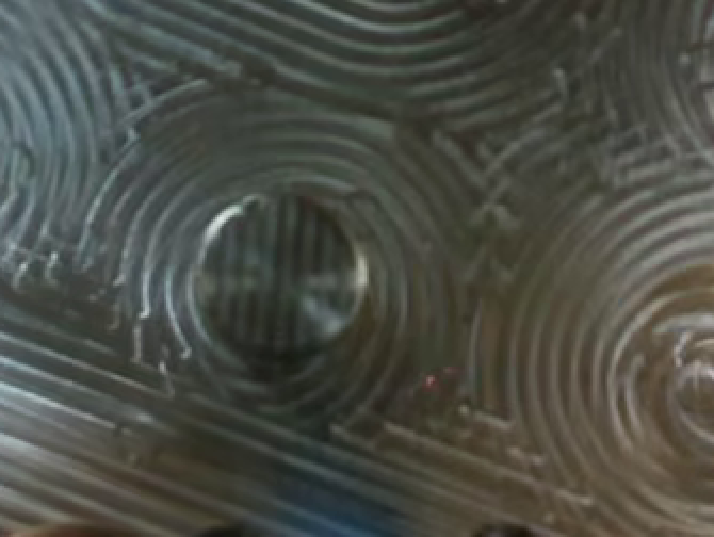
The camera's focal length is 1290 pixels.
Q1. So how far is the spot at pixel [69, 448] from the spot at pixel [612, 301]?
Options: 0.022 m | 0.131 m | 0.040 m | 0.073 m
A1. 0.073 m

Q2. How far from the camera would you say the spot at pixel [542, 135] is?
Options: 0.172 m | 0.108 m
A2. 0.172 m

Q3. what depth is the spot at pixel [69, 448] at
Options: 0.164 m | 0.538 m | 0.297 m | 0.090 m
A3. 0.164 m

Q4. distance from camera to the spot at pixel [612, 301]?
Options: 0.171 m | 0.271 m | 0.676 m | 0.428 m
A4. 0.171 m

